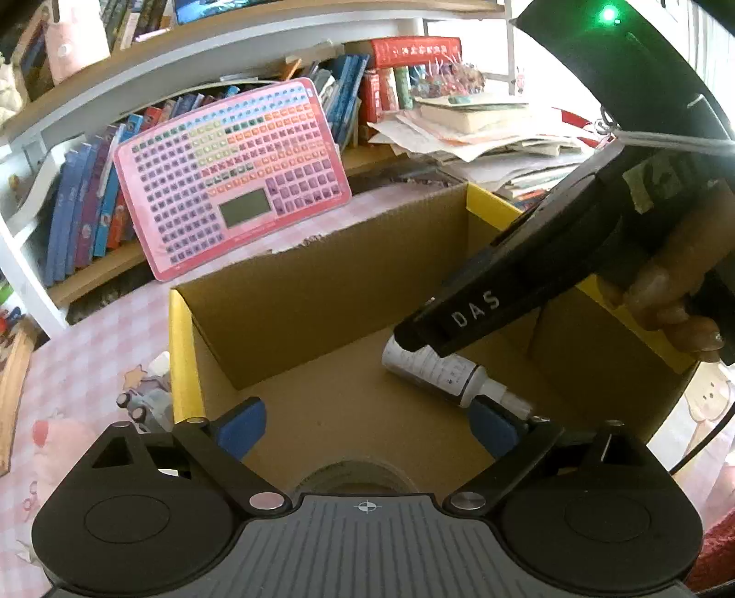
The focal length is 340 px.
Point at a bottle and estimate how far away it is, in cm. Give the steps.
Position in the image: (455, 376)
Endpoints: (448, 400), (468, 359)
Apparent span = sqrt((468 - 448)**2 + (400 - 359)**2) = 46 px
True span ~ 3.3 cm
Distance from the camera = focal length * true span / apparent span = 340 * 3.3 / 46 = 24.4 cm
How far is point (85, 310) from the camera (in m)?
0.424
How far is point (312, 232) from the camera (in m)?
0.464
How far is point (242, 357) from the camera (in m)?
0.260
